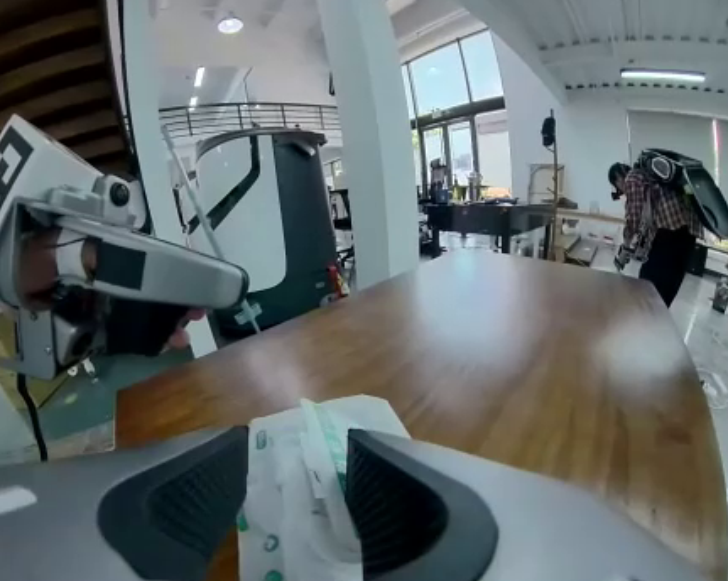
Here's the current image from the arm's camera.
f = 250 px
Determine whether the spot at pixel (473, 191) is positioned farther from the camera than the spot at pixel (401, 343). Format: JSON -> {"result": true}
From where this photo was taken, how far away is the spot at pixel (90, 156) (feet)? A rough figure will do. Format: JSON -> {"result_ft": 4}
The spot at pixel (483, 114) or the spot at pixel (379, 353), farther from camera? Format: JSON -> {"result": "spot at pixel (483, 114)"}
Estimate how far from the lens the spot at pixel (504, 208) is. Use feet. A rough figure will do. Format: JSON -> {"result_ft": 4}
